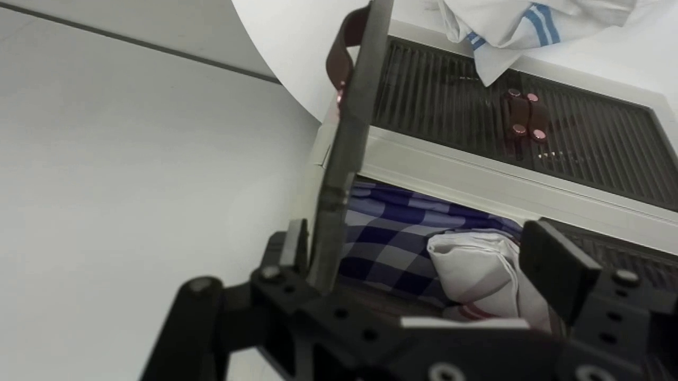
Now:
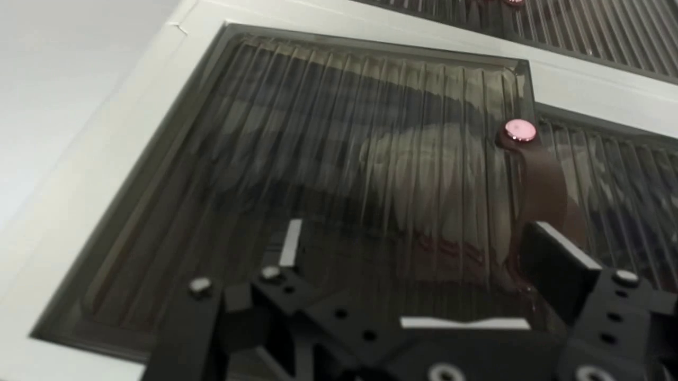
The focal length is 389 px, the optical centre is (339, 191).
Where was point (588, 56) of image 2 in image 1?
[594, 183]
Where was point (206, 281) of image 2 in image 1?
on the gripper
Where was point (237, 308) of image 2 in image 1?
on the gripper
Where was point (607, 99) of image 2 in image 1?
[608, 219]
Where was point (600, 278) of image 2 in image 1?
on the gripper
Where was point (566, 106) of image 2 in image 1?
[580, 224]
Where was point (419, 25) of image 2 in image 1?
[474, 160]
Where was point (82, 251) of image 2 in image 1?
hidden
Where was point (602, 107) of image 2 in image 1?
[605, 225]
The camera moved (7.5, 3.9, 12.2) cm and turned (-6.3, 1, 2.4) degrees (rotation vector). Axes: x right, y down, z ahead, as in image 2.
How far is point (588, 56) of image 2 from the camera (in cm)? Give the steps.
Match in image 1: (594, 183)
Lens distortion: small
Corrected for the turn = (594, 183) rotated by (6.3, -1, -2.4) degrees = (585, 130)
Disparity in y = 130 - 56 = 74 px
Pixels from centre = 130 - 191 = -61 px
Depth = (focal length × move down - pixels from centre × move ahead) / disparity = (389 × 3.9 - (-61) × 12.2) / 74 = (1517.1 - (-744.2)) / 74 = 2261.3 / 74 = 30.6 cm
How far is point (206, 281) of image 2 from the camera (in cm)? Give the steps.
Match in image 1: it moves with the camera, so can't triangulate
Depth ≈ 10.8 cm
